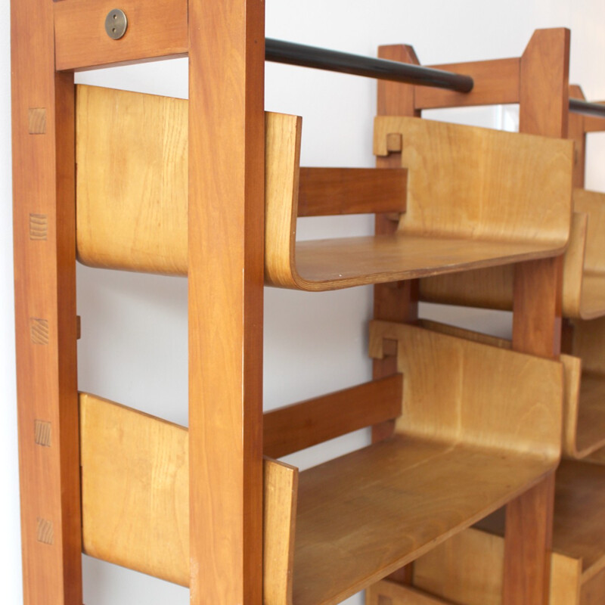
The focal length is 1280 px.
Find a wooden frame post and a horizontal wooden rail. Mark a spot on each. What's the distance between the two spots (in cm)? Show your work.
Wooden frame post: at (398, 290), depth ≈ 298.1 cm
Horizontal wooden rail: at (331, 415), depth ≈ 275.5 cm
Difference across the image ≈ 31.6 cm
Depth difference = 298.1 − 275.5 = 22.6 cm
Total distance = √(difference across the image² + depth difference²) = √(31.6² + 22.6²) = 38.8 cm
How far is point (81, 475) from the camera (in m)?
2.151
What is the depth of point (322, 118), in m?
2.836
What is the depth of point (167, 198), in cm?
195.4
